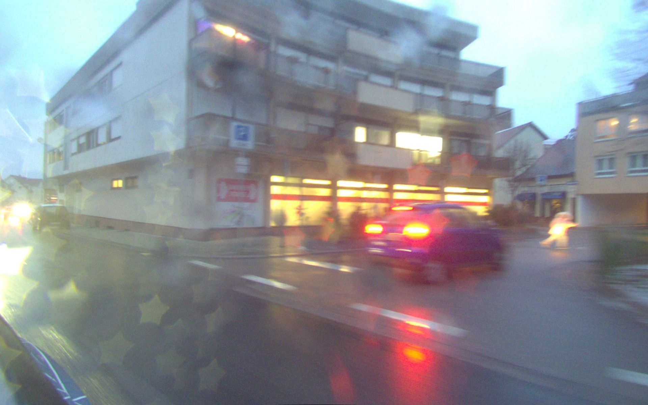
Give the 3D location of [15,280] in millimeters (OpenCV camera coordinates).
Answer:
(-6412, 1636, 7111)

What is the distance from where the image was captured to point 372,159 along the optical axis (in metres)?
17.1

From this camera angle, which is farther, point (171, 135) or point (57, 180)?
point (57, 180)

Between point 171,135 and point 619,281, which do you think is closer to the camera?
point 619,281

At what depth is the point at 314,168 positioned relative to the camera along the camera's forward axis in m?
17.5

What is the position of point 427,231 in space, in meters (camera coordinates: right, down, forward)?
(1.91, 0.51, 5.92)

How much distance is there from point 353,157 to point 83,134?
795 inches

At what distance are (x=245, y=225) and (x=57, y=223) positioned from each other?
15099 millimetres

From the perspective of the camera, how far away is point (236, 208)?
14.9m

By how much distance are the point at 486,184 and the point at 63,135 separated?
3399cm

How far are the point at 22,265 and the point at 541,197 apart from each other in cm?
3324

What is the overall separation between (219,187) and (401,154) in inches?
378

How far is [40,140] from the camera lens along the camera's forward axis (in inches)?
1480

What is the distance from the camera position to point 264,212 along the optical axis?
15.8 meters

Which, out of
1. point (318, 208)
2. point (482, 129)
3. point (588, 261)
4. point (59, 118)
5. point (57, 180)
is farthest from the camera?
point (57, 180)

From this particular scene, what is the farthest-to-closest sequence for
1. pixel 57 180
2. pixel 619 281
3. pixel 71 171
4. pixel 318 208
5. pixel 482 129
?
pixel 57 180
pixel 71 171
pixel 482 129
pixel 318 208
pixel 619 281

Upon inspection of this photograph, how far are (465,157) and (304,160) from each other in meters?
10.5

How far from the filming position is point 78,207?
92.4ft

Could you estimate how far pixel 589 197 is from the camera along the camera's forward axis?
26.6m

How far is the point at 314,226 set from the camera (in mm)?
17508

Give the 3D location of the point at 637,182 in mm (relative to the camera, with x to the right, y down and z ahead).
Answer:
(22264, -1296, 23567)

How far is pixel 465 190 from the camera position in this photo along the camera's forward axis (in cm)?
2211

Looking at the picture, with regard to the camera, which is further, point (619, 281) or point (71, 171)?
point (71, 171)
